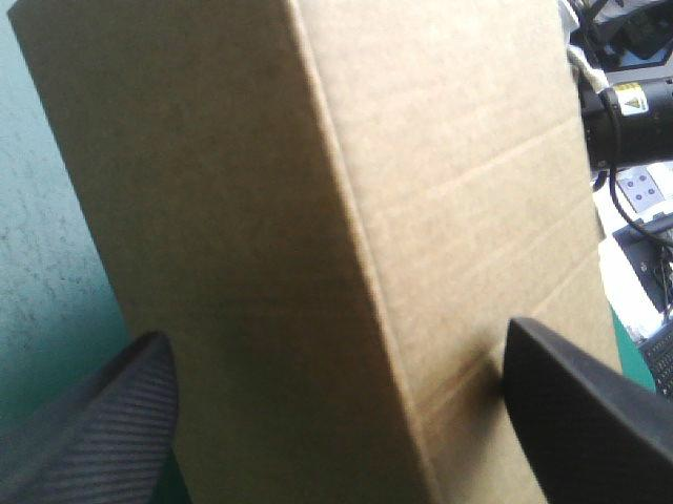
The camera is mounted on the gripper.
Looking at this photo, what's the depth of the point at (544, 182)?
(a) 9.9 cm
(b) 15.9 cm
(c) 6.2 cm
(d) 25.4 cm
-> (b)
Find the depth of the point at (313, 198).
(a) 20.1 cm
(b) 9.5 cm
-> (b)
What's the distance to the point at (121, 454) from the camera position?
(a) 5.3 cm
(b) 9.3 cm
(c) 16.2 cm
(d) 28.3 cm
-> (b)
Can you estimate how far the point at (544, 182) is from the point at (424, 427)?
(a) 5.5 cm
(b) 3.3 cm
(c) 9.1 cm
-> (c)
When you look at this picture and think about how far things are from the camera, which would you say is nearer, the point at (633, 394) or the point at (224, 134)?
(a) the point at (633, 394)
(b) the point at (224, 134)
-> (a)
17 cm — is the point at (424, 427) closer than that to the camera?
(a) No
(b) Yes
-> (b)
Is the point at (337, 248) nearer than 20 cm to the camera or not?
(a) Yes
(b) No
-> (a)
